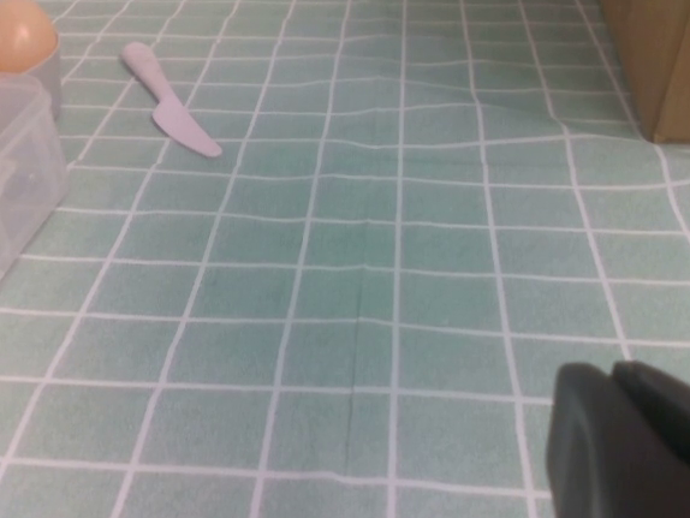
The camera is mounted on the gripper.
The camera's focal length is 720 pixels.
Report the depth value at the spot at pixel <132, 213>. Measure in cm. 39.0 cm
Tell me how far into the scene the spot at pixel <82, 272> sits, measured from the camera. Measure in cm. 35.2 cm
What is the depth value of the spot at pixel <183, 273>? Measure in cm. 34.8 cm
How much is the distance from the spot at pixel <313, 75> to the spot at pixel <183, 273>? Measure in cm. 21.9 cm
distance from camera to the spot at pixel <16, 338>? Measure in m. 0.317 m
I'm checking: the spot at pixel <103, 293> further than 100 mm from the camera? yes
